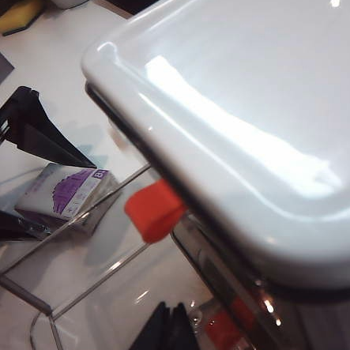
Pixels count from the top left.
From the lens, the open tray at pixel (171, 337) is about 4 inches away.
